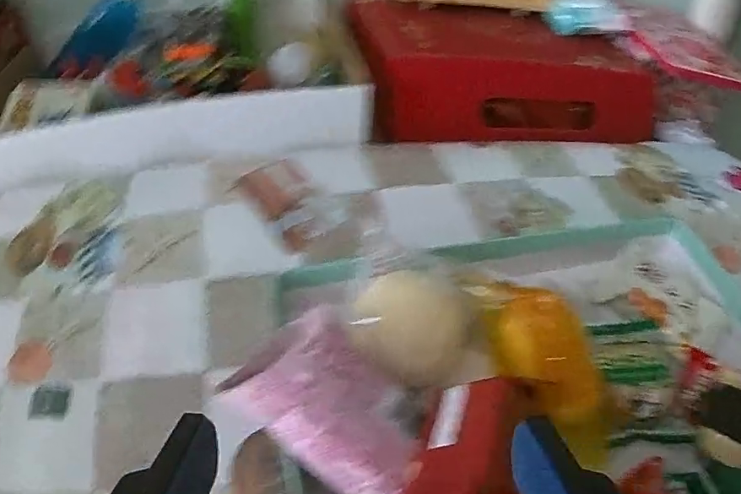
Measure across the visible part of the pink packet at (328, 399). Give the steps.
Real size ≈ 7.3 cm
Edges: (267, 352), (411, 463)
Size in pixels = sqrt((411 - 267)^2 + (463 - 352)^2) = 182 px
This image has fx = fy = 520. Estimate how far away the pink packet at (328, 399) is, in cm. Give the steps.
Distance from the camera = focal length * real size / size in pixels = 520 * 7.3 / 182 = 20.9 cm
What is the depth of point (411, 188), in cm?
37.7
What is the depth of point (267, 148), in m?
0.431
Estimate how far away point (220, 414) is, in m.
0.251
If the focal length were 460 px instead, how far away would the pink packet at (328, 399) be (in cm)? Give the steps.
Distance from the camera = focal length * real size / size in pixels = 460 * 7.3 / 182 = 18.5 cm
